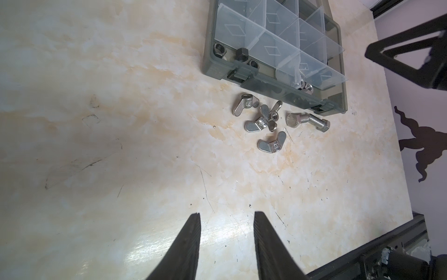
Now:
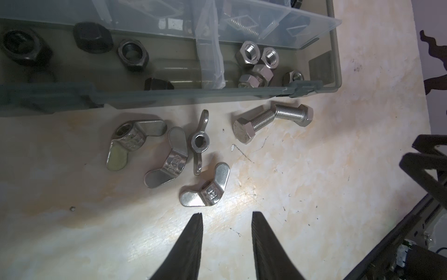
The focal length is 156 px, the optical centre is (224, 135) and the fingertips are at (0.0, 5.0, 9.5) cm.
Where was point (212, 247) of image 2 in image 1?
[268, 182]
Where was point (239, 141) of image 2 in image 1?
[289, 126]
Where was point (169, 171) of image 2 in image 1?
[258, 125]
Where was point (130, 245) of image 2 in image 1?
[232, 158]
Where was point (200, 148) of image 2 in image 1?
[274, 119]
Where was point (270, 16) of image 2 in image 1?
[316, 66]
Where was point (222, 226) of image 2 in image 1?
[275, 172]
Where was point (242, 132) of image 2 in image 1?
[294, 119]
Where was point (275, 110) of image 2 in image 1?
[309, 116]
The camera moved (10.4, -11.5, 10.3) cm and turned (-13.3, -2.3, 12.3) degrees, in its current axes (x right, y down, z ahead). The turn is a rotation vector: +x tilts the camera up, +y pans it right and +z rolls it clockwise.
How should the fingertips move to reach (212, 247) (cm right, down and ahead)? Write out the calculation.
In image 1: (268, 182)
Lens distortion: small
Without the rotation = (268, 182) rotated by (13.3, 2.3, -12.3) degrees = (278, 134)
Shift in y = 134 - 247 = -113 px
Pixels from centre = 134 - 135 = -1 px
Depth = (focal length * move down - pixels from centre * move ahead) / shift = (156 * (-11.5) - (-1) * 10.3) / (-113) = (-1794 - (-10.3)) / (-113) = -1783.7 / (-113) = 15.8 cm
Right of the camera: about -1.2 cm
Down from the camera: about 10.6 cm
From the fingertips = (right, down, depth) - fingertips = (-1.2, 10.6, 15.8) - (0.0, 5.0, 9.5) = (-1.2, 5.6, 6.3) cm
Between the fingers? no
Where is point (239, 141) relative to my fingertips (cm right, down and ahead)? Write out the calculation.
In image 1: (289, 126)
Lens distortion: small
Without the rotation = (289, 126) rotated by (13.3, 2.3, -12.3) degrees = (292, 73)
Shift in y = 73 - 141 = -68 px
Pixels from centre = 73 - 135 = -62 px
Depth = (focal length * move down - pixels from centre * move ahead) / shift = (156 * (-11.5) - (-62) * 10.3) / (-68) = (-1794 - (-638.6)) / (-68) = -1155.4 / (-68) = 17.0 cm
Right of the camera = (x - centre x) * depth / focal length = (239 - 224) * 17.0 / 156 = 1.6 cm
Down from the camera = (y - centre y) * depth / focal length = (141 - 135) * 17.0 / 156 = 0.7 cm
From the fingertips = (right, down, depth) - fingertips = (1.6, 0.7, 17.0) - (0.0, 5.0, 9.5) = (1.6, -4.3, 7.5) cm
Between the fingers? no
